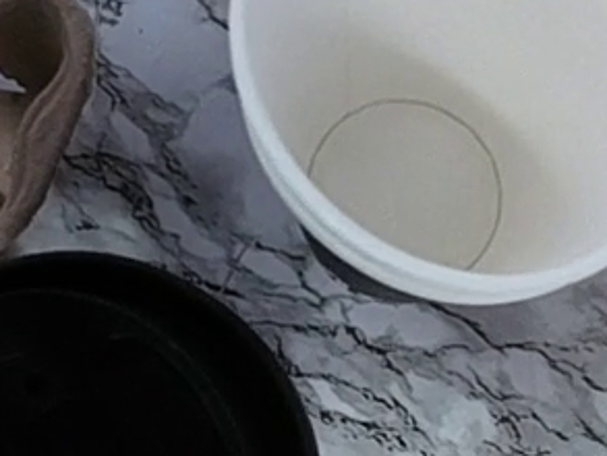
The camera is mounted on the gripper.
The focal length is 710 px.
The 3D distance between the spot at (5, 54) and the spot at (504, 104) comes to 17.0 centimetres.
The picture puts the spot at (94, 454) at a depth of 10.5 centimetres.
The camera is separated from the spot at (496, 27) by 17.0 centimetres.
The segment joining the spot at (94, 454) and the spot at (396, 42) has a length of 13.3 centimetres.
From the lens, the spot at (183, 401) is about 10.5 centimetres away.
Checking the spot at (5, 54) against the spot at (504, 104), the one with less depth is the spot at (504, 104).
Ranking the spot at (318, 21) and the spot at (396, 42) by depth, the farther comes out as the spot at (396, 42).
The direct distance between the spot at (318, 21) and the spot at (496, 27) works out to 4.9 centimetres.
